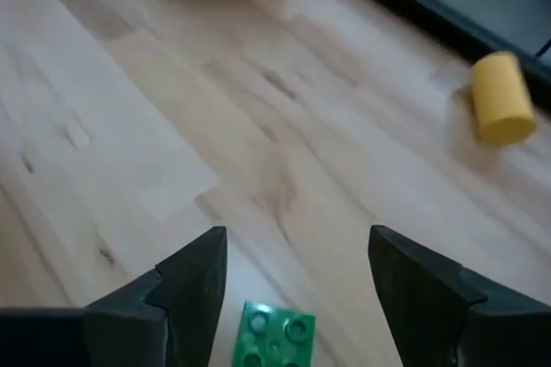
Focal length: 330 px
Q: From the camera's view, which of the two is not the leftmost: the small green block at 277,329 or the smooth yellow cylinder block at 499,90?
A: The smooth yellow cylinder block.
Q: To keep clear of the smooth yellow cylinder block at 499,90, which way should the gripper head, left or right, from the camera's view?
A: Left.
